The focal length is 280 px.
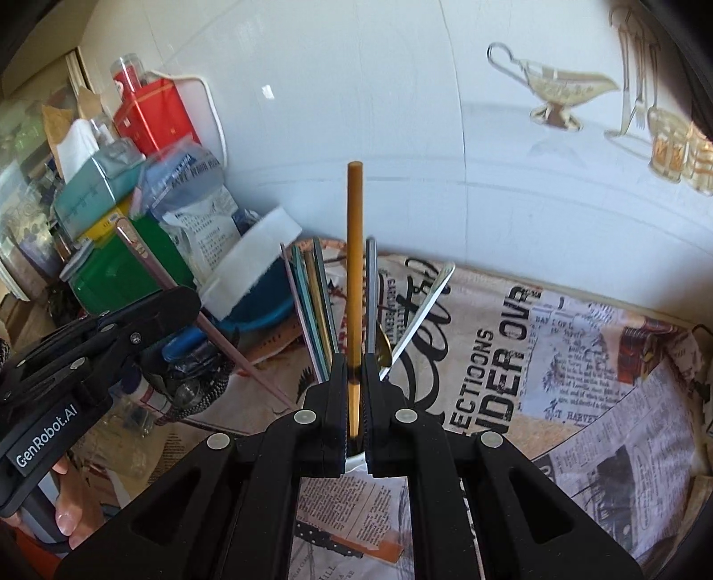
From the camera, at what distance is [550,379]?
260 mm

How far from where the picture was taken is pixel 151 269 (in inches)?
4.21

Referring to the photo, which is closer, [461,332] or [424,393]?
[424,393]

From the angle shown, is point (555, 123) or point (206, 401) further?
point (206, 401)

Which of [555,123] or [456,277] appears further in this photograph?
[456,277]

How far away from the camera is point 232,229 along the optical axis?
1.182ft

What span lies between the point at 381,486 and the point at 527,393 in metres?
0.197

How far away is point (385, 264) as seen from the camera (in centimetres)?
38.6

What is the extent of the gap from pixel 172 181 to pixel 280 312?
24.0cm

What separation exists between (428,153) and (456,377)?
0.260 m

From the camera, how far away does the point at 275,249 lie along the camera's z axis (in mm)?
322

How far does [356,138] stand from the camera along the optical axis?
28.7 centimetres

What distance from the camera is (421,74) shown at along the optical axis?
0.196 m

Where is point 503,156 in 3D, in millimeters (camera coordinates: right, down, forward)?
(158, -140, 222)

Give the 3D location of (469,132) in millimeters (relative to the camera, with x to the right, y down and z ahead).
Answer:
(122, -162, 222)

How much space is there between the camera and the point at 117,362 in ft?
0.228

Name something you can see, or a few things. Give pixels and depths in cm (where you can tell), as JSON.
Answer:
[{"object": "white-handled utensil", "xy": [425, 311], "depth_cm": 18.4}, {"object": "grey rod", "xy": [370, 289]}, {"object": "yellow chopstick", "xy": [354, 250]}]

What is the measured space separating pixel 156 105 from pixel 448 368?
0.590m
